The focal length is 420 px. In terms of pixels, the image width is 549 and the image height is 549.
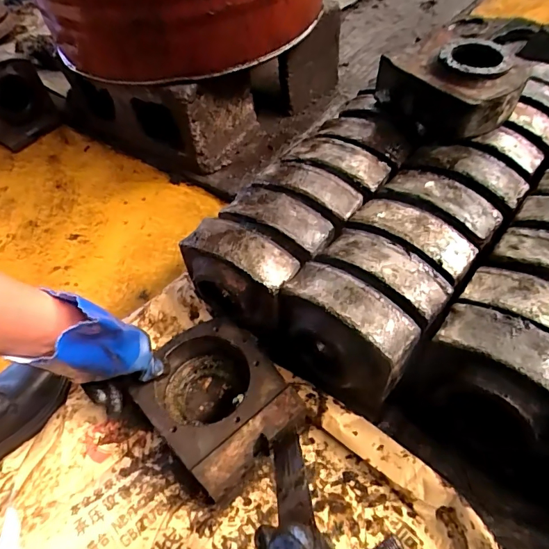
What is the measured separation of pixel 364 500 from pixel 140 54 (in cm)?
74.1

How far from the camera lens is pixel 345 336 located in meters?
0.448

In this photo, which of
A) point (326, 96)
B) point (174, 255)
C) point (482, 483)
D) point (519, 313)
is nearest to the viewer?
point (519, 313)

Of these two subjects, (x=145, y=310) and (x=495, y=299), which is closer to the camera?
(x=495, y=299)

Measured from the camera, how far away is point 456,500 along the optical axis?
1.475 feet

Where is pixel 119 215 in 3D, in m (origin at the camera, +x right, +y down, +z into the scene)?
(-0.312, -0.120, 0.850)

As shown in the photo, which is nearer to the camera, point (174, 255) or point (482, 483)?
point (482, 483)

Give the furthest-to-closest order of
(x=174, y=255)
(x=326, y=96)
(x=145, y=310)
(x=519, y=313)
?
(x=326, y=96) → (x=174, y=255) → (x=145, y=310) → (x=519, y=313)

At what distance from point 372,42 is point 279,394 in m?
0.996

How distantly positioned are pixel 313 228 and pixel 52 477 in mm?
449

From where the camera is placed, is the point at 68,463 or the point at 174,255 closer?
the point at 68,463

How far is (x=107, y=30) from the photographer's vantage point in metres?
0.680

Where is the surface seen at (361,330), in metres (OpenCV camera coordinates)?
(0.090, 0.058, 0.439)

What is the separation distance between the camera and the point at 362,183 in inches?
23.28

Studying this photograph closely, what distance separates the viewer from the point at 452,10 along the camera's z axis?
3.812 ft

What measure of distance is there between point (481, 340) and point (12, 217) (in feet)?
2.957

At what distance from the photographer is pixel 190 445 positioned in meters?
0.483

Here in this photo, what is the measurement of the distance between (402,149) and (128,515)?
1.977 ft

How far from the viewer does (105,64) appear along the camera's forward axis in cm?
75.0

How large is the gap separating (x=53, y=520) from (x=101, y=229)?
20.32 inches

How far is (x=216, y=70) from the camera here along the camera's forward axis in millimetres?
743

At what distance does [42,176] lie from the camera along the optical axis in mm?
950

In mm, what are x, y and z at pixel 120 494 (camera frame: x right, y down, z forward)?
(-183, 261, 501)
